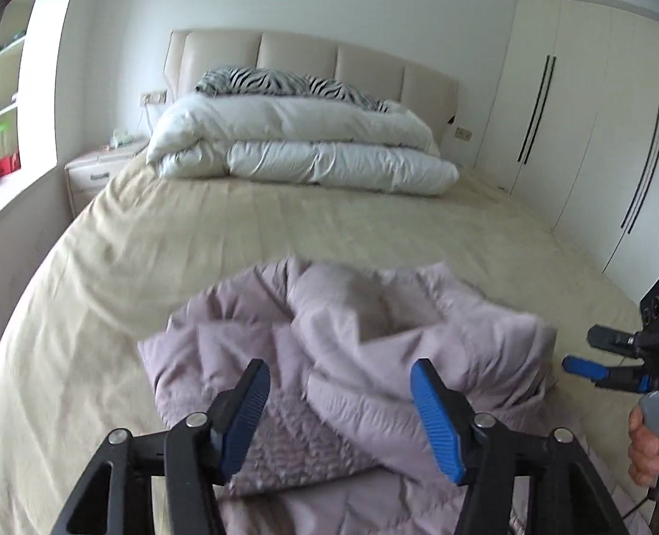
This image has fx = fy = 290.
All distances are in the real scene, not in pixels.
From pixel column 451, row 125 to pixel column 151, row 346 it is 226.2 cm.
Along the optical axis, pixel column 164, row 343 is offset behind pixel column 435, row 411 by 14.9 cm.
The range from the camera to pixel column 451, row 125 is 185.0 cm.
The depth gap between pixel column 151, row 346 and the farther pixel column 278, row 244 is 27.2 cm.
